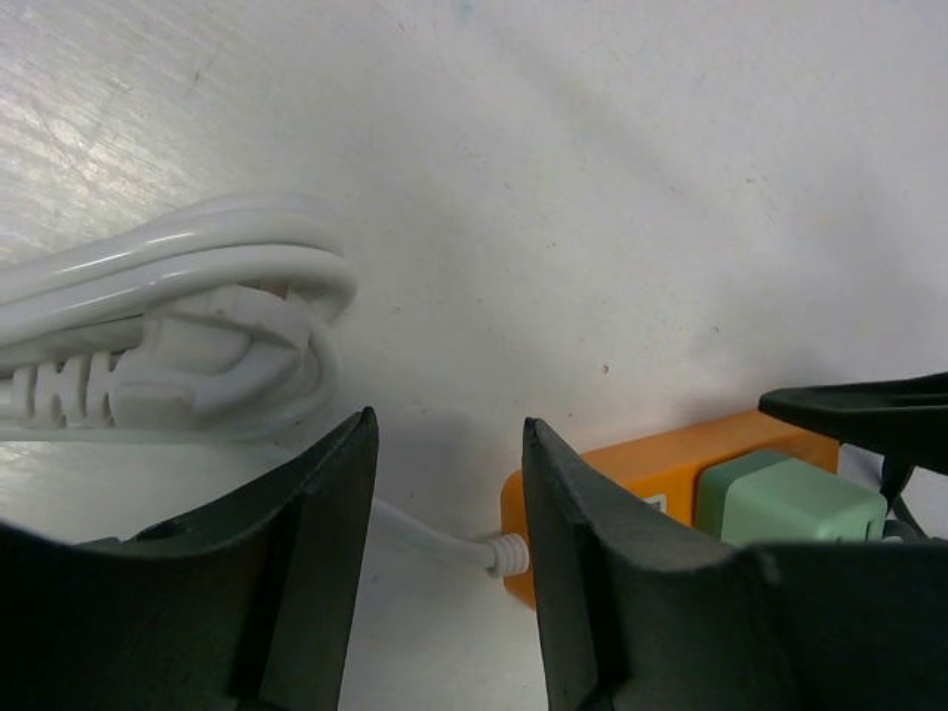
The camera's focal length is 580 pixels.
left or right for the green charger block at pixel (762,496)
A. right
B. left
A. right
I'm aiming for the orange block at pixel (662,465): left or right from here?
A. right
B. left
A. right
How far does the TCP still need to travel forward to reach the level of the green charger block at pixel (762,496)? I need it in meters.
0.006 m
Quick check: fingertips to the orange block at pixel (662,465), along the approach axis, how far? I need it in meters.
0.021 m
